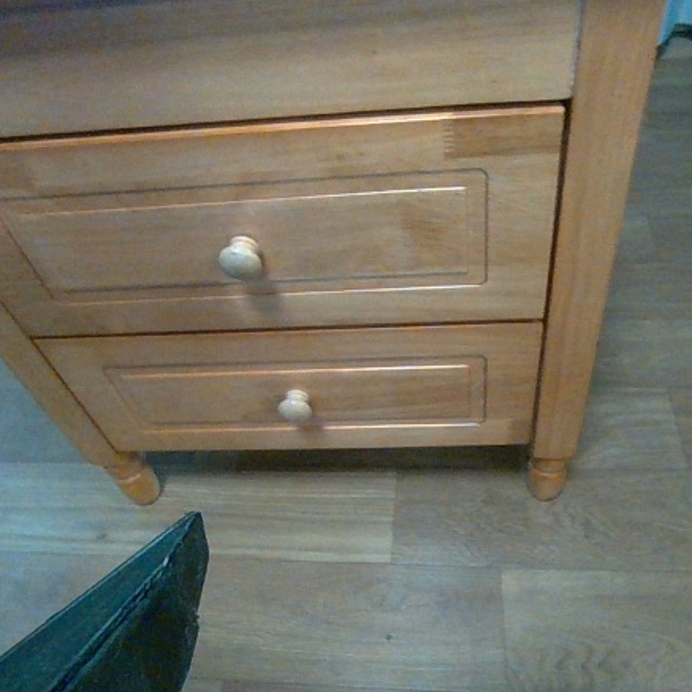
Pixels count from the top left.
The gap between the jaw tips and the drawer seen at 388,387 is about 386 millimeters.
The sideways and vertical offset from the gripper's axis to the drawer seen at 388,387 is 19 millimeters to the left and 173 millimeters down.
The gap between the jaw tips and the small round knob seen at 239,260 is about 307 millimeters.
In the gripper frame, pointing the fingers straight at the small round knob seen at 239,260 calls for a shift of 104 millimeters to the left and 52 millimeters down.
